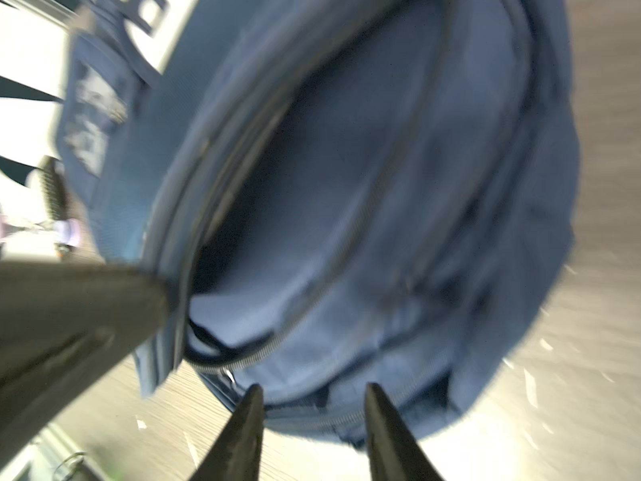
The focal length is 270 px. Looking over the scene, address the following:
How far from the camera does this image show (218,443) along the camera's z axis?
0.068 meters

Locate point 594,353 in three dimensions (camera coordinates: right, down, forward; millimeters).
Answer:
(143, 55, 142)

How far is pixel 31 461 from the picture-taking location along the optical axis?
0.531 meters

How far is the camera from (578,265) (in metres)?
0.147

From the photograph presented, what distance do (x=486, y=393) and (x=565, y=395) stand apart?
0.037 m

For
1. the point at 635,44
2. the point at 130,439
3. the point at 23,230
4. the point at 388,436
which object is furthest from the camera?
the point at 23,230

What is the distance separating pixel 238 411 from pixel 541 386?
0.550ft

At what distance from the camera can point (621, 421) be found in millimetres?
137

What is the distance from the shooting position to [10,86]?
0.499 metres

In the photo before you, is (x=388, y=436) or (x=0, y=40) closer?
(x=388, y=436)

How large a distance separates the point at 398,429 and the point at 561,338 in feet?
0.445

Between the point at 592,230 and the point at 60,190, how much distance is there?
2.383 feet

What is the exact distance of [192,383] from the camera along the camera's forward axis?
300mm

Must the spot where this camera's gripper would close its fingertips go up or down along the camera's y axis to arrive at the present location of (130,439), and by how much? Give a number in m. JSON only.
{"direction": "down", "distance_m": 0.204}

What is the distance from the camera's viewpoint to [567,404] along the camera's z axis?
0.481 feet

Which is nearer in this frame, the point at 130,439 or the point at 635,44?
the point at 635,44

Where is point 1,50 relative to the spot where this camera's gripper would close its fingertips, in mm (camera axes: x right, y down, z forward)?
(-583, -379, 392)

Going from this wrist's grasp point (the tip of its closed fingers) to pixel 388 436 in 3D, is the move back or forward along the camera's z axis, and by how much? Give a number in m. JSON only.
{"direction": "back", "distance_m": 0.025}

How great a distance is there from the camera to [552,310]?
15.1 centimetres

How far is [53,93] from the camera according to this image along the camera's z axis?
549 mm

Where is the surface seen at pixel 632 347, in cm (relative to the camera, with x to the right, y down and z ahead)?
(15.5, 5.0, 13.6)

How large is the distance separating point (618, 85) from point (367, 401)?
0.634 feet

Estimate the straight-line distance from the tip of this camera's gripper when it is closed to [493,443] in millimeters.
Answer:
141

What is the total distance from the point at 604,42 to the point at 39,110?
830 mm

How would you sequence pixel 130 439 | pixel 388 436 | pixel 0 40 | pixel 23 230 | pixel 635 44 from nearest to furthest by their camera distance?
pixel 388 436 → pixel 635 44 → pixel 130 439 → pixel 23 230 → pixel 0 40

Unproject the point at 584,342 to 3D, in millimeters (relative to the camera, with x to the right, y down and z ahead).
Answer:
(139, 50, 144)

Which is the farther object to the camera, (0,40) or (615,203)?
(0,40)
